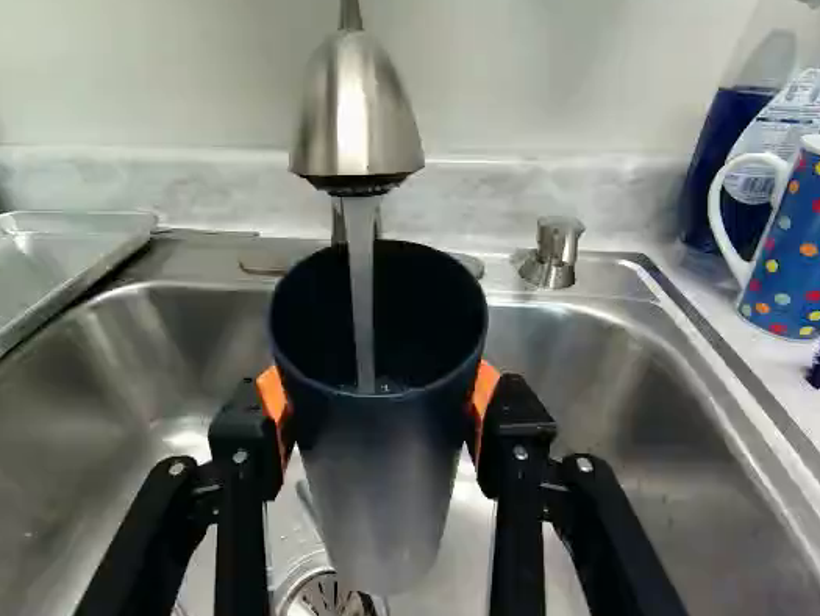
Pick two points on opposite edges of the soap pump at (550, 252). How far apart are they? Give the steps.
True span ≈ 6.9 cm
Opposite edges: (544, 288), (557, 216)
Span in the image = √((557 - 544)² + (288 - 216)²) = 73 px
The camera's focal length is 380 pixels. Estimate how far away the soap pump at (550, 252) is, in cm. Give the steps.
Distance from the camera = focal length × true span / span in the image = 380 × 6.9 / 73 = 35.9 cm
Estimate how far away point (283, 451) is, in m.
0.142
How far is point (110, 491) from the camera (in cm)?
38.5
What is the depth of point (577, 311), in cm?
33.9
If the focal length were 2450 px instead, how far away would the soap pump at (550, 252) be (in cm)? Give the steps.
Distance from the camera = focal length × true span / span in the image = 2450 × 6.9 / 73 = 231.6 cm
